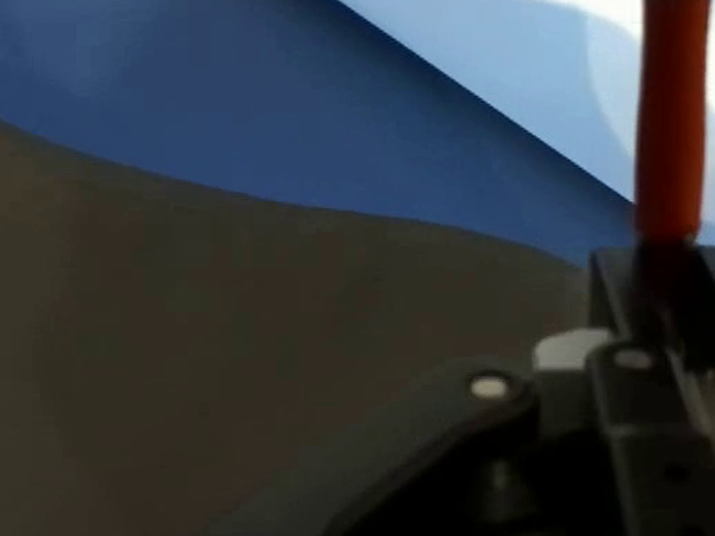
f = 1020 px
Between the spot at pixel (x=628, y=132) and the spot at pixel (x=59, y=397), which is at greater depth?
Looks like the spot at pixel (x=628, y=132).

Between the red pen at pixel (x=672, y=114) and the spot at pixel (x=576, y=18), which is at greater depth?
Looks like the spot at pixel (x=576, y=18).

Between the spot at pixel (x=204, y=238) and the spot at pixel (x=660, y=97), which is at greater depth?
Looks like the spot at pixel (x=204, y=238).

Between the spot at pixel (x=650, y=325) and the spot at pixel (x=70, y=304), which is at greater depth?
Looks like the spot at pixel (x=70, y=304).

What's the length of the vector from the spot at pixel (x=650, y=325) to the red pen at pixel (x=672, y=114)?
Roughly 3.7 cm in a straight line.

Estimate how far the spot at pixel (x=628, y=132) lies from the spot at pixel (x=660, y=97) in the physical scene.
It comes to 29.8 cm.

